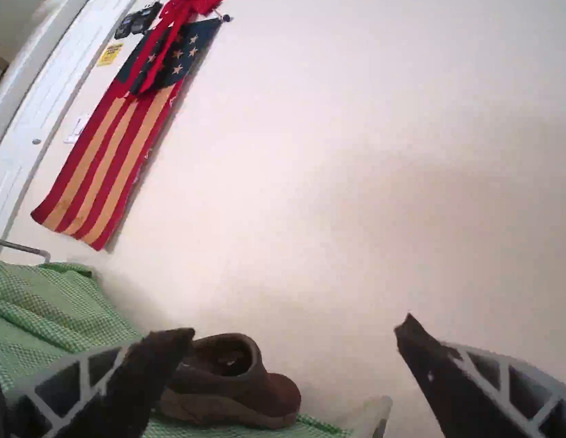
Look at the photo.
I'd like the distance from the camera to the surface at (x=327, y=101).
26.1 in
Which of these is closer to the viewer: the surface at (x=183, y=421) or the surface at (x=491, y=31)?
the surface at (x=183, y=421)
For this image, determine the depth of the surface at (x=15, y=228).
40.0 in
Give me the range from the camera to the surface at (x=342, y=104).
25.4 in
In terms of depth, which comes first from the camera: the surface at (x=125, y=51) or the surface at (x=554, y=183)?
the surface at (x=554, y=183)
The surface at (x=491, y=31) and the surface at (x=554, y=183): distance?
12.9 in
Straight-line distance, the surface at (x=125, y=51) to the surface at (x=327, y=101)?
33.4 in
